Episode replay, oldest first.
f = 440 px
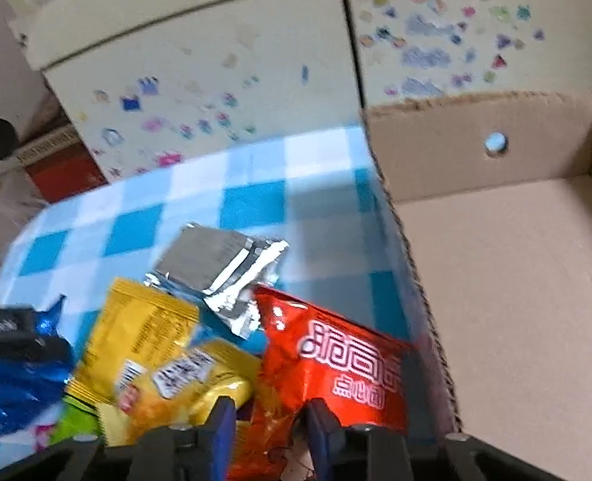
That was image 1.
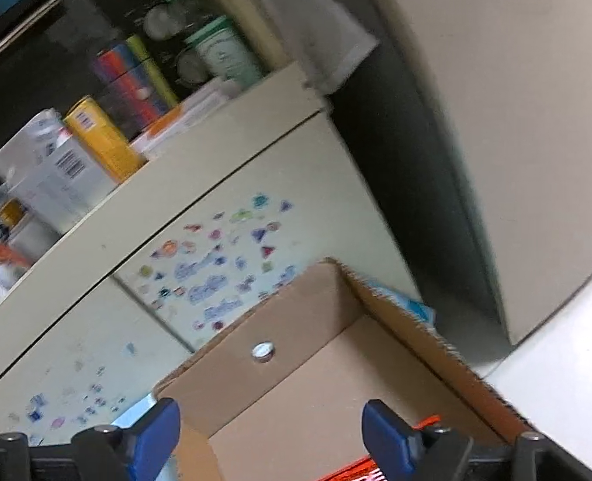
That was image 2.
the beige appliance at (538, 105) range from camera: 391 millimeters
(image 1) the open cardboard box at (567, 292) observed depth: 230 millimeters
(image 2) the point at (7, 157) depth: 313 millimeters
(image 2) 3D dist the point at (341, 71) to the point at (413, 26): 124 millimeters
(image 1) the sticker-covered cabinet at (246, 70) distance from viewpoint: 355 millimeters
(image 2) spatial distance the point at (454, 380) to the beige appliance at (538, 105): 306 millimeters
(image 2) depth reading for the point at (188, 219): 412 millimeters
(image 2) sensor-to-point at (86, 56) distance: 393 millimeters
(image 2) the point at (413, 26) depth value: 316 millimeters
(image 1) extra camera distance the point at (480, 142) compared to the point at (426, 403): 68 millimeters
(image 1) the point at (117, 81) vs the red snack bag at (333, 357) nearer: The red snack bag at (333, 357)
